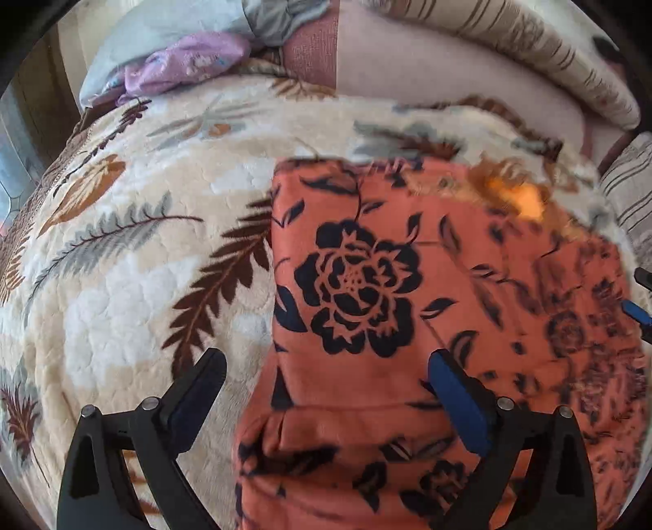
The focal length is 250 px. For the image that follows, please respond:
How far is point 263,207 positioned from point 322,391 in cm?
13.1

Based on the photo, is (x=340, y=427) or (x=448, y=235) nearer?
(x=340, y=427)

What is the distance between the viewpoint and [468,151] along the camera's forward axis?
24.8 cm

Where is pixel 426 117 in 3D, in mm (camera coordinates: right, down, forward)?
(150, -239, 290)

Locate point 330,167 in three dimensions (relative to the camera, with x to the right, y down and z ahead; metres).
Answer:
(0.004, -0.083, 0.173)

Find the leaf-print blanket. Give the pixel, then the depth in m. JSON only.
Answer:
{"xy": [123, 286], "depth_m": 0.133}

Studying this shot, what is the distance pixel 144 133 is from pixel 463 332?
0.421 metres

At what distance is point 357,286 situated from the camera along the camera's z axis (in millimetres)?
124

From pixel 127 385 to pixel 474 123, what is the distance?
0.524 metres

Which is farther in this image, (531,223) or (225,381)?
(531,223)

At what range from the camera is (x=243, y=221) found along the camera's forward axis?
0.540 feet

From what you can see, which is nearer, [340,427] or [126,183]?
[340,427]

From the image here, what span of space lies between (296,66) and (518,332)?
476mm

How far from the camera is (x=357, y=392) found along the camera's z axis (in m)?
0.099

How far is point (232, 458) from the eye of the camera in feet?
0.308

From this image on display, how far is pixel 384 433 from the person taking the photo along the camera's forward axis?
0.293ft

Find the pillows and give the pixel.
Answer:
(170, 24)

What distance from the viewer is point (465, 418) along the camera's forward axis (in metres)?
0.068

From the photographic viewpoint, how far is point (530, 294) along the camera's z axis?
0.129 metres
